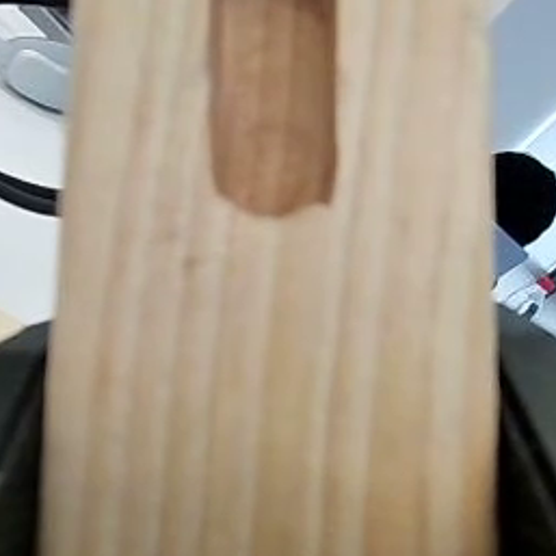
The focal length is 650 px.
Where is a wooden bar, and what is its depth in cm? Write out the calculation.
Location: (273, 422)
Opposite edges: (63, 255), (490, 255)
Span in pixels = 490 - 63 = 427 px
Real span ~ 4.1 cm
Distance from the camera = focal length * real span / span in pixels = 650 * 4.1 / 427 = 6.2 cm
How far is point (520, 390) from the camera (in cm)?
6.3
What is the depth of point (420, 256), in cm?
6.2
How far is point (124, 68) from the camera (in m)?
0.067
